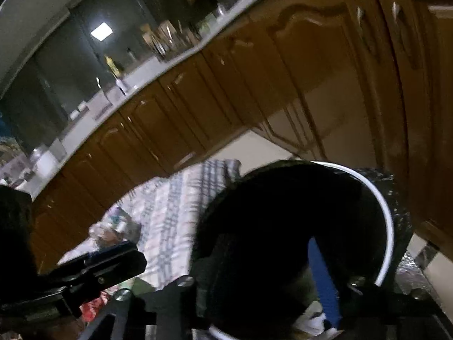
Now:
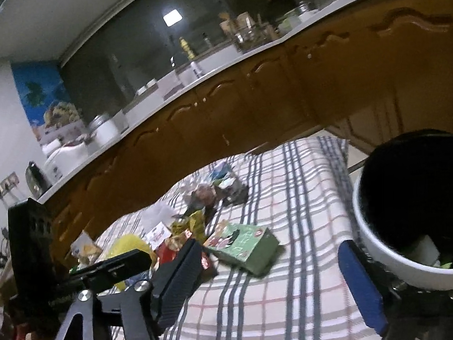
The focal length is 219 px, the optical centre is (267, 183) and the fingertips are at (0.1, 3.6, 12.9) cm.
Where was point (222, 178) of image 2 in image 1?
[117, 223]
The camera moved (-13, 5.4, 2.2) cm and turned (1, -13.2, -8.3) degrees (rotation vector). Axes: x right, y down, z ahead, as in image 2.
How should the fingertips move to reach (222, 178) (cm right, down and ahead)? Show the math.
Match in image 1: (117, 223)
Lens distortion: too large to triangulate
Depth ≈ 37.7 cm
Right of the camera ≈ -7.9 cm
Down from the camera ≈ -0.9 cm
Offset = (right, down, depth) - fingertips = (-7.9, -0.9, 37.7) - (0.1, 3.6, 12.9) = (-8.0, -4.5, 24.8) cm
Between the fingers? no
